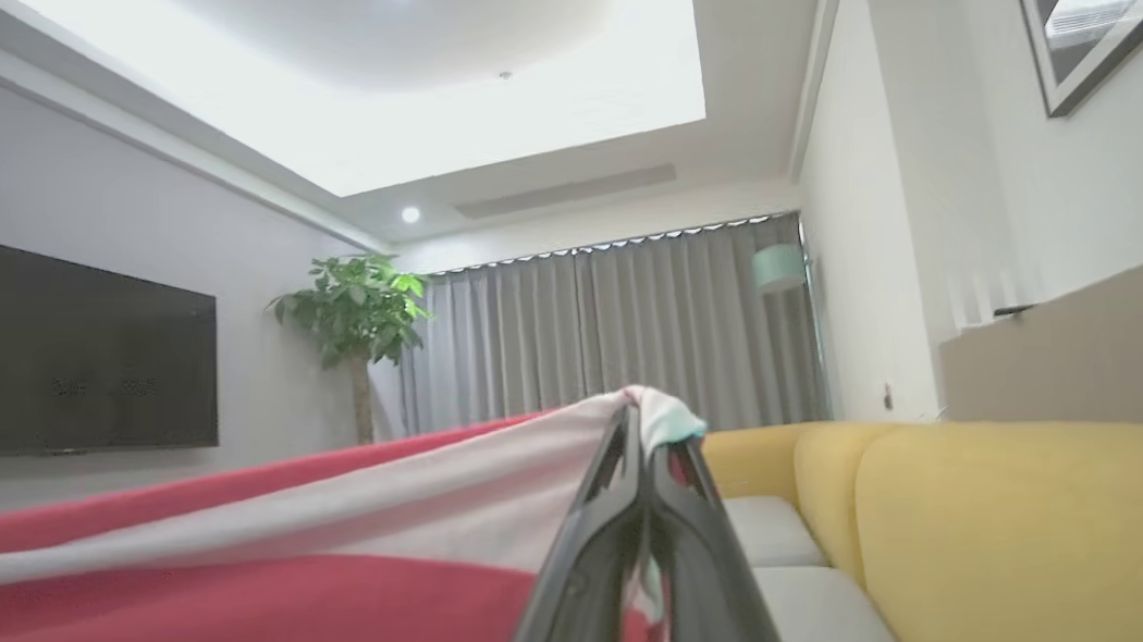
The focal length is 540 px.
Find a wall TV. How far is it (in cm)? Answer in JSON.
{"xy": [78, 347], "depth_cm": 190.0}
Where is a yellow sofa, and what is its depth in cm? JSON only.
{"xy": [1034, 552], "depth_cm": 49.5}
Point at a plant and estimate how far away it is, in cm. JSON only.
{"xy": [355, 315], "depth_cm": 302.7}
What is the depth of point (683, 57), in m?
2.44
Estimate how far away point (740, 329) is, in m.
3.57
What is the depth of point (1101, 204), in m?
1.14
